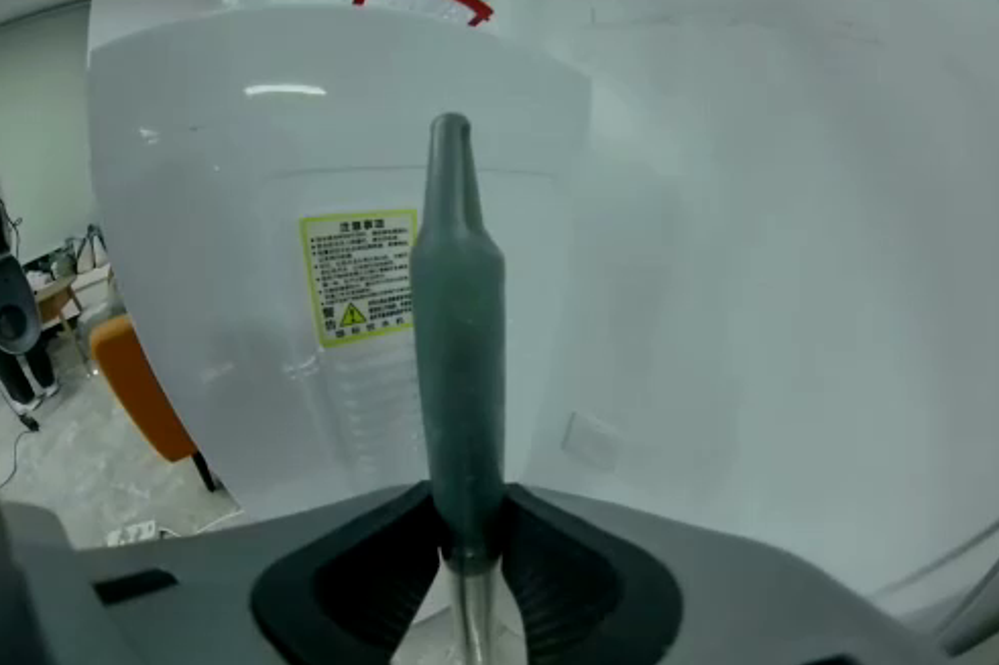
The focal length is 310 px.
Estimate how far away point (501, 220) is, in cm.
18.5
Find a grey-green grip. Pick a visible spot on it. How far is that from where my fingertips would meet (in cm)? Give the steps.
Where the fingertips would meet: pixel (450, 478), depth: about 10.7 cm
Grey-green grip: pixel (462, 332), depth: about 7.1 cm
Forward = object depth - fingertip depth = 7.1 - 10.7 = -3.6 cm
Right of the fingertips: about 0.5 cm
Down from the fingertips: about -5.3 cm
Distance = sqrt(forward^2 + right^2 + down^2) = sqrt((-3.6)^2 + 0.5^2 + (-5.3)^2) = 6.4 cm
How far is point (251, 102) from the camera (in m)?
0.091
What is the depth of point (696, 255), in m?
0.282
